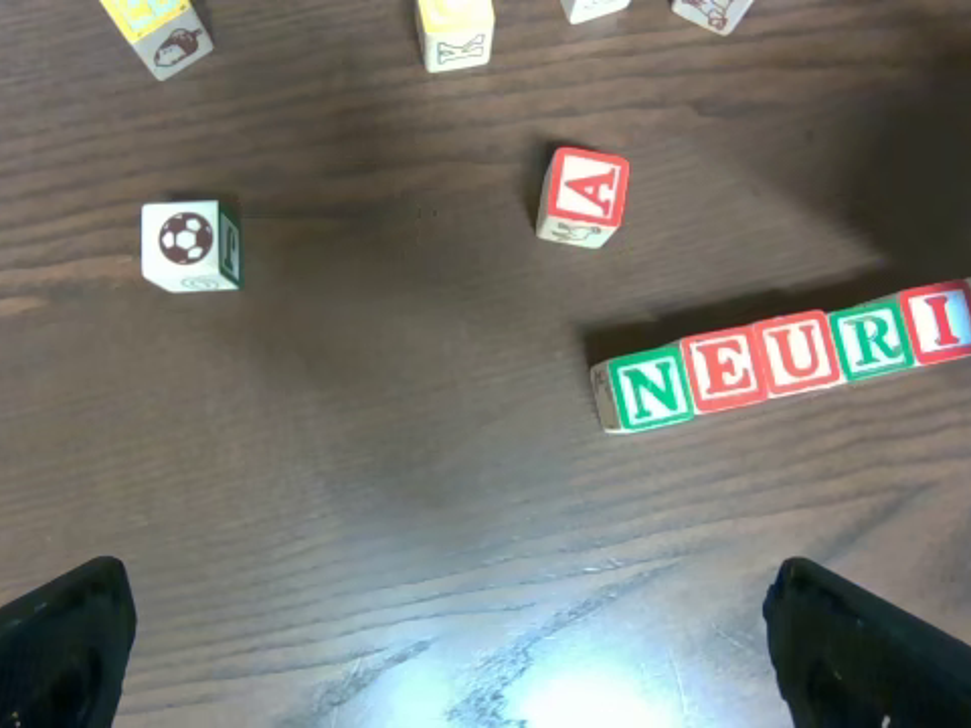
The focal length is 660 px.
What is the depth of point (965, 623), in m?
0.274
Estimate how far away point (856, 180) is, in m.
0.294
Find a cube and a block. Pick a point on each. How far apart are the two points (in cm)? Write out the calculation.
Cube: pixel (464, 53), depth ≈ 28.4 cm
Block: pixel (189, 231), depth ≈ 25.4 cm
Gap across the image ≈ 13.6 cm
Depth gap = 28.4 - 25.4 = 3.0 cm
Distance = √(gap across the image² + depth gap²) = √(13.6² + 3.0²) = 13.9 cm
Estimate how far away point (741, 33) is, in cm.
30.1
